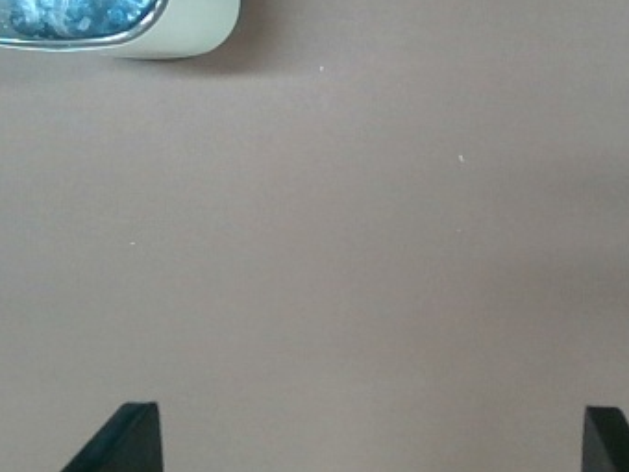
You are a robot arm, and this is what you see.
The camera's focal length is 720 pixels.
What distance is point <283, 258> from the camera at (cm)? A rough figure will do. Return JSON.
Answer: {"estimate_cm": 64}
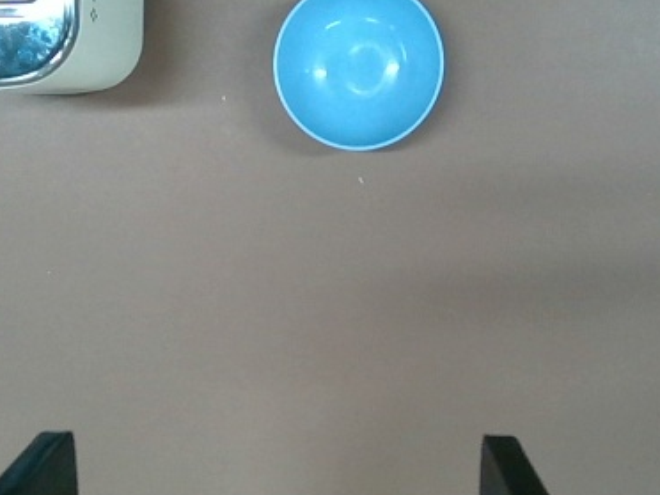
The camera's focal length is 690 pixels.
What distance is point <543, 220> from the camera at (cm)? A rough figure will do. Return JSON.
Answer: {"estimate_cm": 62}
